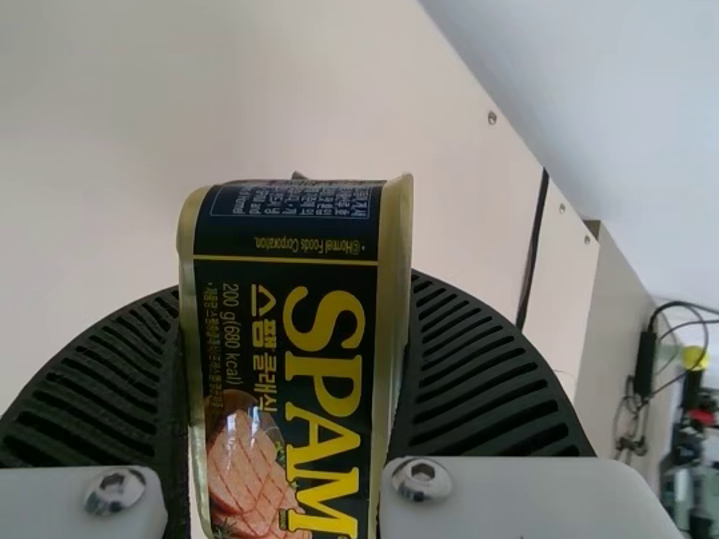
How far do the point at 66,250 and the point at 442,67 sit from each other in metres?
0.388

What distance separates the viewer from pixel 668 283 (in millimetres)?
1171

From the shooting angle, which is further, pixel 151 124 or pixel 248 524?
pixel 151 124

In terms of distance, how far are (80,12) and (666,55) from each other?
0.518 meters

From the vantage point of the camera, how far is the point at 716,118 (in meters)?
0.596

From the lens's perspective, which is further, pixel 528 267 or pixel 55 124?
pixel 528 267

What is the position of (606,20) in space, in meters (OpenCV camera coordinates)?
(0.226, -0.228, 0.488)

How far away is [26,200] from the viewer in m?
0.232

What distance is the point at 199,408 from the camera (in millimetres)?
111

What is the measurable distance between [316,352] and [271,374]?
0.011 metres

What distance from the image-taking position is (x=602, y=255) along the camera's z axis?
97.1 centimetres

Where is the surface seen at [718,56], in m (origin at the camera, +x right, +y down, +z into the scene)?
(0.342, -0.203, 0.510)

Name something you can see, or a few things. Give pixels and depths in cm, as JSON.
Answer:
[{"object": "can", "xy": [291, 368], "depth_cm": 10.7}]

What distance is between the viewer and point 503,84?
60.3cm

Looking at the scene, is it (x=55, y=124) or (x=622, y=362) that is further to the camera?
(x=622, y=362)

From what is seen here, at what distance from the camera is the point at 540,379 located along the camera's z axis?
0.093 m

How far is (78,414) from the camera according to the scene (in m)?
0.084

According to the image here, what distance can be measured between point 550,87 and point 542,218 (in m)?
0.188
